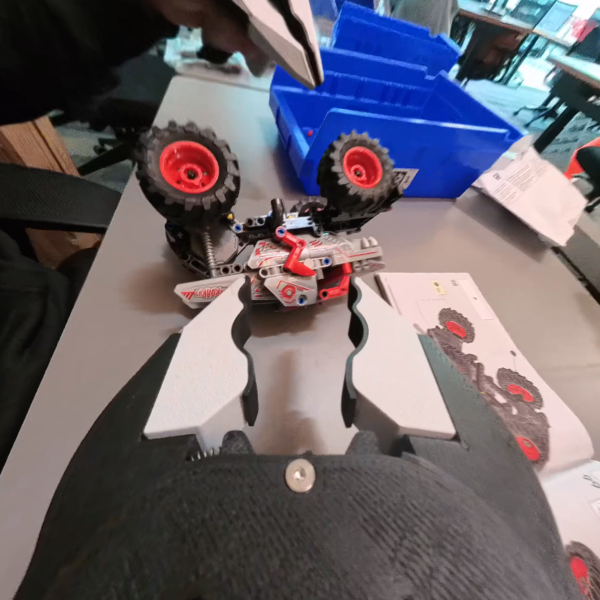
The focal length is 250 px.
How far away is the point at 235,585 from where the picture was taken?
3.8 centimetres

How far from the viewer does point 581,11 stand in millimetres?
3650

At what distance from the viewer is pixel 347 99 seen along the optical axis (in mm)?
420

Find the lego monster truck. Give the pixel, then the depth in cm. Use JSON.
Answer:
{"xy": [276, 260], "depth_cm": 17.8}

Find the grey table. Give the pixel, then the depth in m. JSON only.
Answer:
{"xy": [129, 324], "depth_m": 0.197}

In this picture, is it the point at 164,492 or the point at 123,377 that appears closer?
the point at 164,492

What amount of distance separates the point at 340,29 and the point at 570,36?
583.7 centimetres

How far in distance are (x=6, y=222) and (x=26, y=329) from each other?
164mm

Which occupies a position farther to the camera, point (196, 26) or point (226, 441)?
point (196, 26)

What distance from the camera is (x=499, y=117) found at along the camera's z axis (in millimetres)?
348

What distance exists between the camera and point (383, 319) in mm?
98

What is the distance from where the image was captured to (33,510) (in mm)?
133

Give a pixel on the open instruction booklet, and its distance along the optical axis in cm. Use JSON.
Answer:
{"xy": [454, 324], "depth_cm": 25.7}

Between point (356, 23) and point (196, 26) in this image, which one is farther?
point (356, 23)

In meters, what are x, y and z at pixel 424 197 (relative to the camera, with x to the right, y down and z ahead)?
(0.194, -0.160, 0.393)

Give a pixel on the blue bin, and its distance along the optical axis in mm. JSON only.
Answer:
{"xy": [406, 136], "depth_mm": 288}

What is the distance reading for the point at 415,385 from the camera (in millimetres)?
72

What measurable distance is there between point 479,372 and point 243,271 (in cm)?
22.5

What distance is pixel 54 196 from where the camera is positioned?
29.4 centimetres

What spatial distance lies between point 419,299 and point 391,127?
19.0 centimetres

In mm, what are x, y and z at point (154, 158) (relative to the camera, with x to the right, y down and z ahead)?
(-78, -77, 136)
